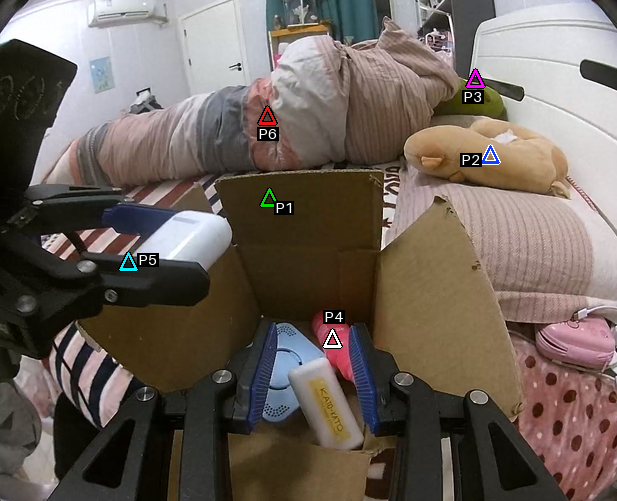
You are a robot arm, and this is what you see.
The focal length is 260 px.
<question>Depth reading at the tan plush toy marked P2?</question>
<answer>0.312 meters</answer>
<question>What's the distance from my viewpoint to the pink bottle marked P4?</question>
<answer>0.209 meters</answer>
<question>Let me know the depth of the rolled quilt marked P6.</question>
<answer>0.579 meters</answer>
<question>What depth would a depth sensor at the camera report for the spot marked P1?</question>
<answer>0.195 meters</answer>
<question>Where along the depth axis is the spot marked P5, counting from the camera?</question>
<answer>0.077 meters</answer>
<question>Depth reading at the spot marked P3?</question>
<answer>0.849 meters</answer>
